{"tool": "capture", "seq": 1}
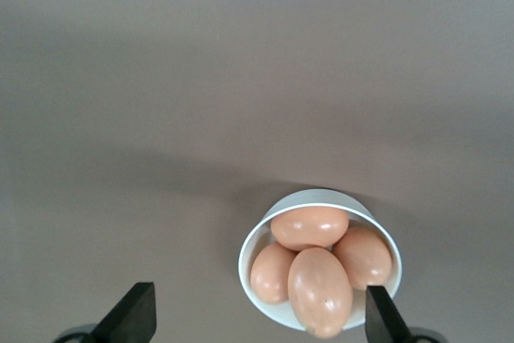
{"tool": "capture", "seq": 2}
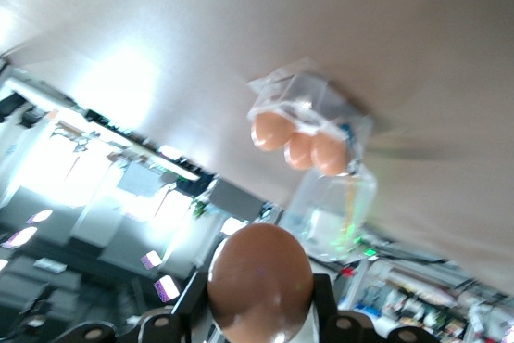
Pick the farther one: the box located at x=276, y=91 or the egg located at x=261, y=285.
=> box
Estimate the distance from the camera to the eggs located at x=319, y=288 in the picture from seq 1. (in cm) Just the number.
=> 23.7
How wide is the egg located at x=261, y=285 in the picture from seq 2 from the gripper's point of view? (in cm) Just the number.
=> 4.7
